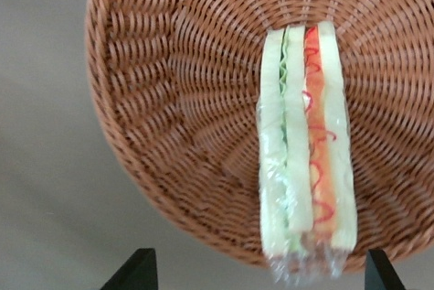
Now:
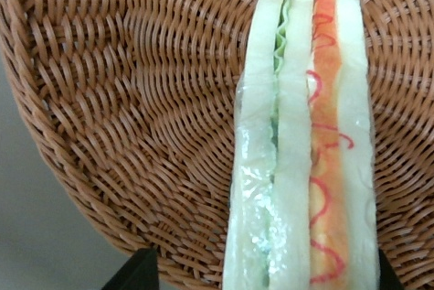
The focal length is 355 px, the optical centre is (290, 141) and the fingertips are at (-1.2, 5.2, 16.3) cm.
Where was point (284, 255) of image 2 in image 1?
[296, 207]
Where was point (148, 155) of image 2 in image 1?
[193, 159]
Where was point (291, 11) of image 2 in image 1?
[289, 48]
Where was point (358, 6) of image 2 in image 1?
[335, 41]
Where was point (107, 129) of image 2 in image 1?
[163, 143]
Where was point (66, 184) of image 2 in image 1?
[139, 185]
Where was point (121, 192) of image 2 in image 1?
[179, 188]
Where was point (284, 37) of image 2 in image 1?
[285, 68]
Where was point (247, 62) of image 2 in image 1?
[261, 89]
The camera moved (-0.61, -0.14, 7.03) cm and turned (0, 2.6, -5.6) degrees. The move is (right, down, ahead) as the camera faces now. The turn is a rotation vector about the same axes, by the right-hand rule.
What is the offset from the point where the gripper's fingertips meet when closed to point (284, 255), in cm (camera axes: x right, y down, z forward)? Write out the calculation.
Same point in image 1: (296, 207)
Lens distortion: small
With the camera's turn undone = (296, 207) rotated by (0, -2.6, 5.6) degrees = (273, 207)
Shift in y = 207 - 255 = -48 px
Pixels from centre = 207 - 141 = 66 px
Depth = (focal length * move down - pixels from centre * move ahead) / shift = (355 * (-0.14) - 66 * 7.03) / (-48) = (-49.7 - 463.98) / (-48) = -513.68 / (-48) = 10.7 cm
Right of the camera = (x - centre x) * depth / focal length = (284 - 290) * 10.7 / 355 = -0.2 cm
Down from the camera = (y - centre y) * depth / focal length = (255 - 141) * 10.7 / 355 = 3.4 cm
Offset = (right, down, depth) - fingertips = (-0.2, 3.4, 10.7) - (-1.2, 5.2, 16.3) = (1.0, -1.8, -5.6) cm
Between the fingers? no
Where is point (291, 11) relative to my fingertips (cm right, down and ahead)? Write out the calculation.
Same point in image 1: (289, 48)
Lens distortion: small
With the camera's turn undone = (289, 48) rotated by (0, -2.6, 5.6) degrees = (282, 48)
Shift in y = 48 - 11 = 37 px
Pixels from centre = 48 - 141 = -93 px
Depth = (focal length * move down - pixels from centre * move ahead) / shift = (355 * (-0.14) - (-93) * 7.03) / 37 = (-49.7 - (-653.79)) / 37 = 604.09 / 37 = 16.3 cm
Right of the camera = (x - centre x) * depth / focal length = (291 - 290) * 16.3 / 355 = 0.0 cm
Down from the camera = (y - centre y) * depth / focal length = (11 - 141) * 16.3 / 355 = -6.0 cm
Offset = (right, down, depth) - fingertips = (0.0, -6.0, 16.3) - (-1.2, 5.2, 16.3) = (1.2, -11.2, 0.0) cm
Between the fingers? no
